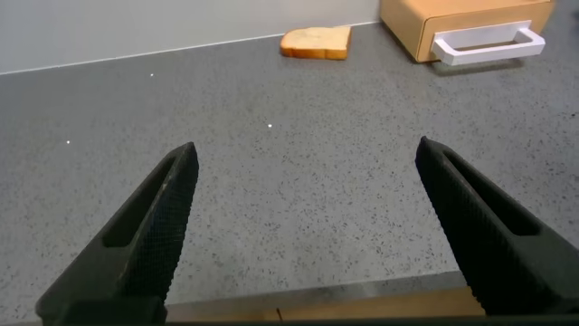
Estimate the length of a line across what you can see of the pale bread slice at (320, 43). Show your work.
Real size ≈ 13.1 cm
Endpoints: (280, 43), (348, 43)
Size in pixels = 348 - 280 = 68 px
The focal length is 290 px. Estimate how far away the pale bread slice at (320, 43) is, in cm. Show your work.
Distance = focal length × real size / size in pixels = 290 × 13.1 / 68 = 55.9 cm
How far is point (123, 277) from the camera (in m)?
0.06
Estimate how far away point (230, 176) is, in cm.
36.2
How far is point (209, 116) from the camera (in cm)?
45.7
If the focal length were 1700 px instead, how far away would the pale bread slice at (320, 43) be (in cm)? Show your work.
Distance = focal length × real size / size in pixels = 1700 × 13.1 / 68 = 327.5 cm
